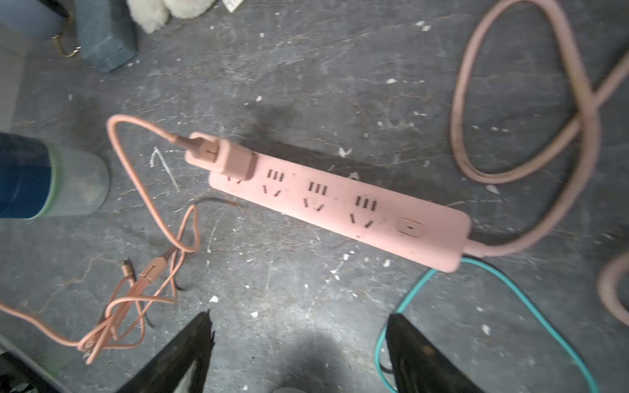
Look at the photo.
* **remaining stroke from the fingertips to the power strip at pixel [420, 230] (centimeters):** 7.7
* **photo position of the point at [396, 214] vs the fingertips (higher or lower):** higher
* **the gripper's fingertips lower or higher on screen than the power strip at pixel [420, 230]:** lower
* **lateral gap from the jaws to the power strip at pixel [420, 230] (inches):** 3.5 right
